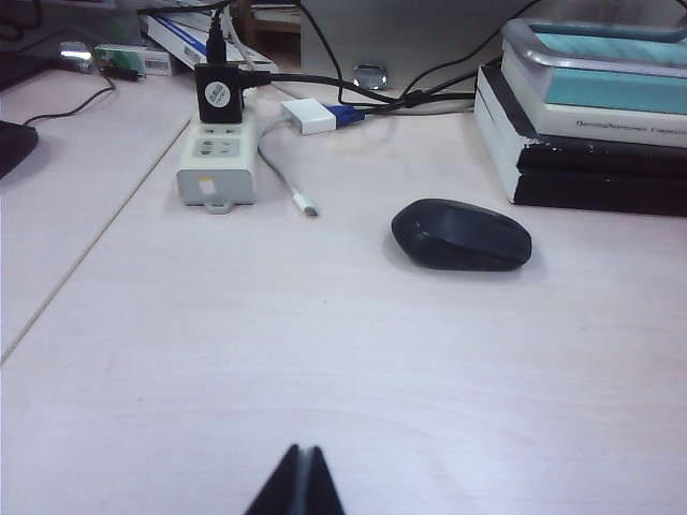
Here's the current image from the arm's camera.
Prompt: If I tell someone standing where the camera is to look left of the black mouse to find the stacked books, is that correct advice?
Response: no

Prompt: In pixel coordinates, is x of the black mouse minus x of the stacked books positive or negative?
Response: negative

